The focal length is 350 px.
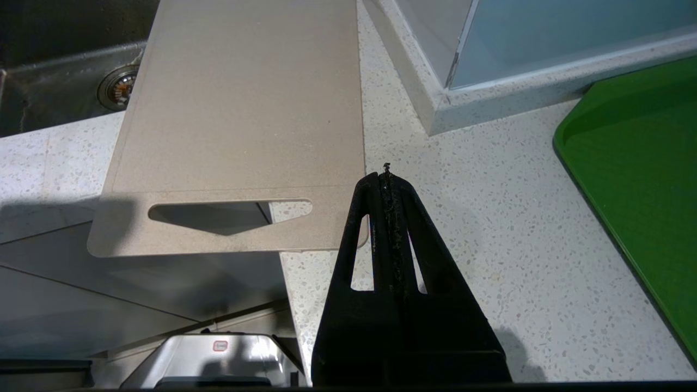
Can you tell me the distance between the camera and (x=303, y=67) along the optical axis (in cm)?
41.0

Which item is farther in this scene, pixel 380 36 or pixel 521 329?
pixel 380 36

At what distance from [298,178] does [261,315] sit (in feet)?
3.059

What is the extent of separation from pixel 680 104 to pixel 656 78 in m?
0.056

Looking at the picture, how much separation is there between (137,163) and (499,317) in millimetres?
378

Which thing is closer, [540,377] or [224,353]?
[540,377]

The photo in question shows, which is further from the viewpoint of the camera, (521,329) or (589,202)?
(589,202)

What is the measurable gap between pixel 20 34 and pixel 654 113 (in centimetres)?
99.4

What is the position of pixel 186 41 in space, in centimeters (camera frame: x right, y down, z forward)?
(-20.0, -19.7, 43.0)

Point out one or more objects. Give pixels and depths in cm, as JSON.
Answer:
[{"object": "green tray", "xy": [642, 180], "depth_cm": 35.0}]

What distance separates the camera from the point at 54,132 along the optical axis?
0.381 m

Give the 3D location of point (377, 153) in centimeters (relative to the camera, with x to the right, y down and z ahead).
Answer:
(3.0, -4.8, 36.5)

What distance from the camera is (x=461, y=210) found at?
0.337m

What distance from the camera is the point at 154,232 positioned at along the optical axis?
0.315m

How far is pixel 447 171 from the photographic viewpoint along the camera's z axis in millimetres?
355

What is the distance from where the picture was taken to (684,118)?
0.382m

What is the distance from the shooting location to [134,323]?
0.850m

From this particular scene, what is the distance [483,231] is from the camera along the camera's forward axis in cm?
32.8
